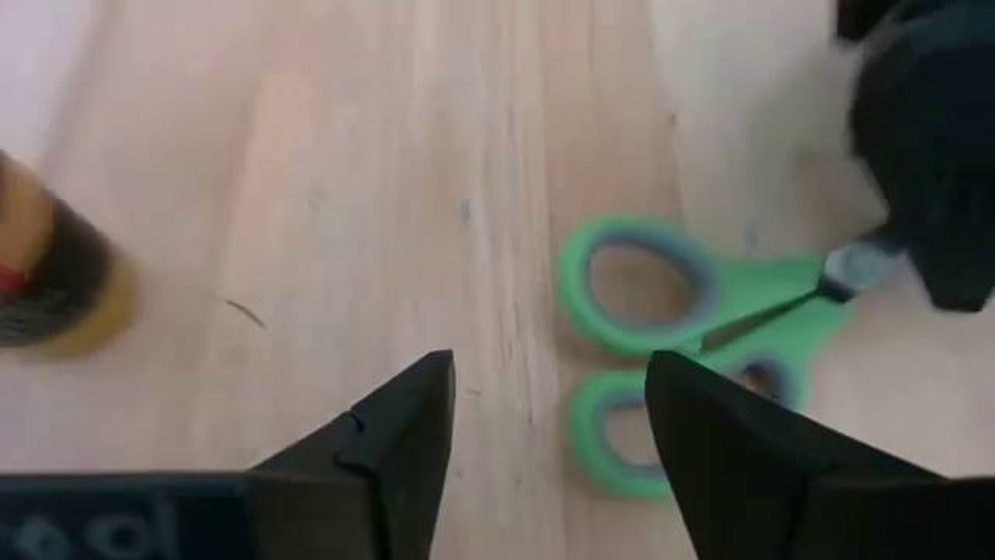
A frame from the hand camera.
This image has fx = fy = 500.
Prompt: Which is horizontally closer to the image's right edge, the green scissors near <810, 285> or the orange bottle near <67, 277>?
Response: The green scissors.

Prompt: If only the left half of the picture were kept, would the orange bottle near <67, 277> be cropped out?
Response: No.

